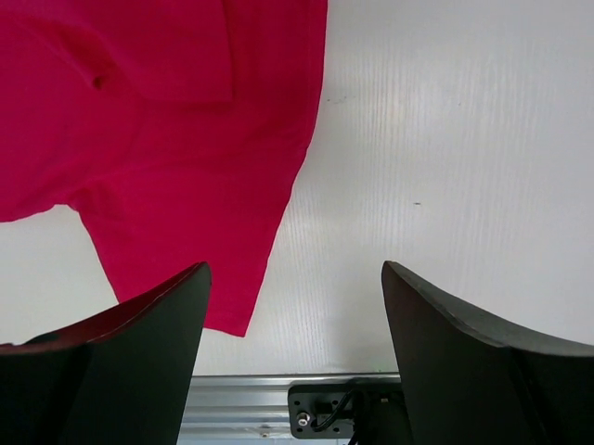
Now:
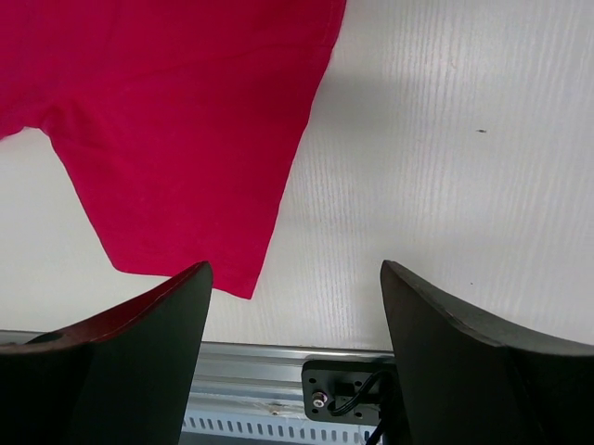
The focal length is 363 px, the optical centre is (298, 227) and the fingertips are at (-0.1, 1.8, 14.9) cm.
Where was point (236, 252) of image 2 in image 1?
[232, 299]
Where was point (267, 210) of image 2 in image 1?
[258, 265]
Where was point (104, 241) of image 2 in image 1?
[118, 294]
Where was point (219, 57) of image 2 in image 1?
[220, 154]
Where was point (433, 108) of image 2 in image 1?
[384, 171]
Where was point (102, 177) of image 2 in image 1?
[121, 243]
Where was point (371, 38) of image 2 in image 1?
[335, 134]
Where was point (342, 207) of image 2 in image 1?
[317, 259]
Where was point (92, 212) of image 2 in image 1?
[110, 271]
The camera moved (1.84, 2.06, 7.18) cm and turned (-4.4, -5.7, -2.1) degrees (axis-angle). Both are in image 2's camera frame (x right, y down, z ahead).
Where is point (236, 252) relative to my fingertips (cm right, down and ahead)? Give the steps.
Same point in image 1: (232, 299)
Lens distortion: small
With the camera's turn undone = (232, 299) rotated by (4.4, 5.7, 2.1) degrees = (267, 268)
Disparity in x = 267 - 236 = 31 px
Pixels from centre = 267 - 298 = -31 px
Depth = (focal length * move right - pixels from centre * move ahead) / disparity = (363 * 1.84 - (-31) * 7.18) / 31 = (667.92 - (-222.58)) / 31 = 890.5 / 31 = 28.7 cm
Right of the camera = (x - centre x) * depth / focal length = (236 - 298) * 28.7 / 363 = -4.9 cm
Down from the camera = (y - centre y) * depth / focal length = (252 - 227) * 28.7 / 363 = 2.0 cm
From the fingertips = (right, down, depth) - fingertips = (-4.9, 2.0, 28.7) - (-0.1, 1.8, 14.9) = (-4.8, 0.2, 13.8) cm
Would the fingertips close on that exact spot? no
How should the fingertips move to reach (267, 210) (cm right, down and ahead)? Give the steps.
Same point in image 1: (258, 265)
Lens distortion: small
With the camera's turn undone = (258, 265) rotated by (4.4, 5.7, 2.1) degrees = (294, 236)
Disparity in x = 294 - 267 = 27 px
Pixels from centre = 294 - 298 = -4 px
Depth = (focal length * move right - pixels from centre * move ahead) / disparity = (363 * 1.84 - (-4) * 7.18) / 27 = (667.92 - (-28.72)) / 27 = 696.64 / 27 = 25.8 cm
Right of the camera = (x - centre x) * depth / focal length = (267 - 298) * 25.8 / 363 = -2.2 cm
Down from the camera = (y - centre y) * depth / focal length = (210 - 227) * 25.8 / 363 = -1.2 cm
From the fingertips = (right, down, depth) - fingertips = (-2.2, -1.2, 25.8) - (-0.1, 1.8, 14.9) = (-2.1, -3.0, 10.9) cm
Would the fingertips close on that exact spot? no
